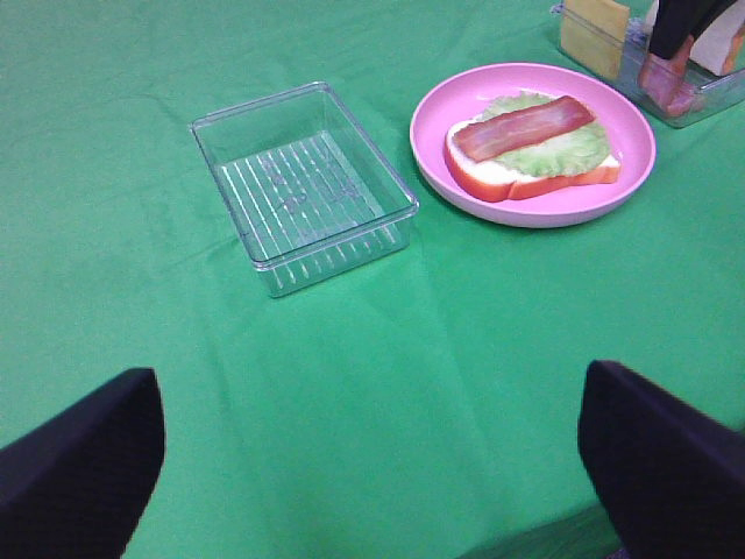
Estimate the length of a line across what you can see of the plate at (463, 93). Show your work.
Physical span: about 20.6 cm
Opposite edges: (411, 145), (654, 145)
Span in the image = 654 - 411 = 243 px
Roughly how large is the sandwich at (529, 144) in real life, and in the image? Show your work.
Physical span: about 14.5 cm
Opposite edges: (445, 160), (605, 130)
Span in the image = sqrt((605 - 445)^2 + (160 - 130)^2) = 163 px
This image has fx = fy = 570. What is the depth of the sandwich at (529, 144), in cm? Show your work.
Distance from the camera = focal length * physical span / span in the image = 570 * 14.5 / 163 = 50.7 cm
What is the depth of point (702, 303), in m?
0.423
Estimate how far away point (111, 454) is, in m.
0.098
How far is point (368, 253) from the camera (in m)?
0.450
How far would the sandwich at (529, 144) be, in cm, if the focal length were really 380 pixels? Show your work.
Distance from the camera = focal length * physical span / span in the image = 380 * 14.5 / 163 = 33.8 cm
